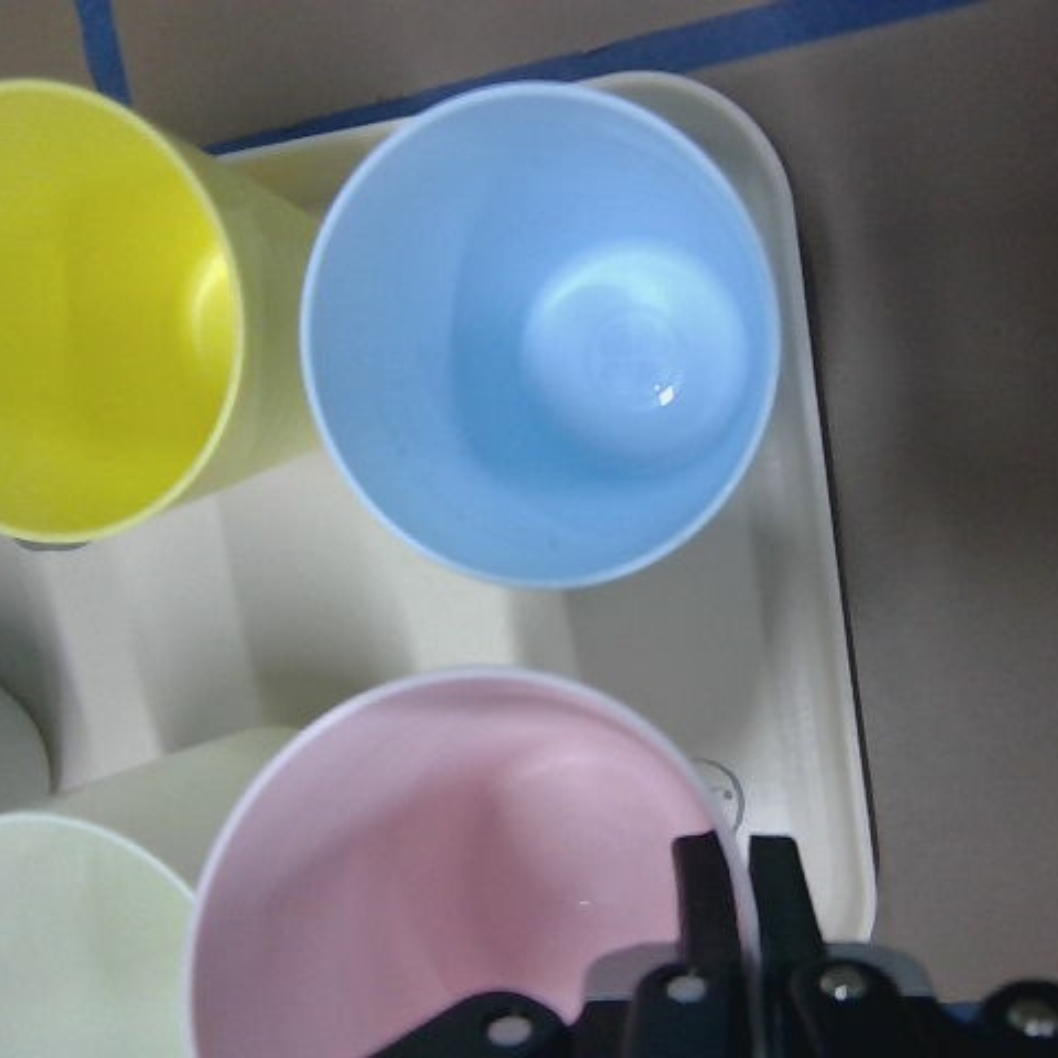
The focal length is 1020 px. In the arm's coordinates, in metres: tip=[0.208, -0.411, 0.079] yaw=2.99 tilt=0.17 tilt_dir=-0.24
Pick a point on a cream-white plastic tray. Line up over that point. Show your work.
Cream-white plastic tray: at (825, 660)
Going straight down, the gripper lands at: (771, 737)
Offset right in the picture ≈ 0.012 m
Offset up in the picture ≈ 0.019 m
Picture right, in the arm's axes = (cos(yaw), sin(yaw)) = (cos(2.99), sin(2.99)) = (-0.989, 0.151)
Picture up, in the arm's axes = (-sin(yaw), cos(yaw)) = (-0.151, -0.989)
Move = offset right * picture right + offset up * picture up = 0.012 * (-0.989, 0.151) + 0.019 * (-0.151, -0.989) = (-0.015, -0.017) m
Target = tip + move = (0.208, -0.411) + (-0.015, -0.017) = (0.193, -0.428) m
Distance to move = sqrt((-0.015)^2 + (-0.017)^2) = 0.023 m
Lined up before moving (within 0.02 m)? 0.023 >= 0.02, so no
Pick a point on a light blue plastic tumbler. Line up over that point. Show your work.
Light blue plastic tumbler: at (543, 333)
Going straight down, the gripper lands at: (771, 737)
Offset right in the picture ≈ -0.051 m
Offset up in the picture ≈ 0.096 m
Picture right, in the arm's axes = (cos(yaw), sin(yaw)) = (cos(2.99), sin(2.99)) = (-0.989, 0.151)
Picture up, in the arm's axes = (-sin(yaw), cos(yaw)) = (-0.151, -0.989)
Move = offset right * picture right + offset up * picture up = -0.051 * (-0.989, 0.151) + 0.096 * (-0.151, -0.989) = (0.036, -0.103) m
Target = tip + move = (0.208, -0.411) + (0.036, -0.103) = (0.244, -0.514) m
Distance to move = sqrt(0.036^2 + (-0.103)^2) = 0.109 m
Lined up before moving (within 0.02 m)? 0.109 >= 0.02, so no
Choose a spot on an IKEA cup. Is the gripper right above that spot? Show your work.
IKEA cup: at (455, 904)
Going straight down, the gripper lands at: (771, 737)
Offset right in the picture ≈ -0.060 m
Offset up in the picture ≈ -0.021 m
Picture right, in the arm's axes = (cos(yaw), sin(yaw)) = (cos(2.99), sin(2.99)) = (-0.989, 0.151)
Picture up, in the arm's axes = (-sin(yaw), cos(yaw)) = (-0.151, -0.989)
Move = offset right * picture right + offset up * picture up = -0.060 * (-0.989, 0.151) + (-0.021) * (-0.151, -0.989) = (0.063, 0.012) m
Target = tip + move = (0.208, -0.411) + (0.063, 0.012) = (0.271, -0.399) m
Distance to move = sqrt(0.063^2 + 0.012^2) = 0.064 m
Lined up (within 0.02 m)? 0.064 >= 0.02, so no
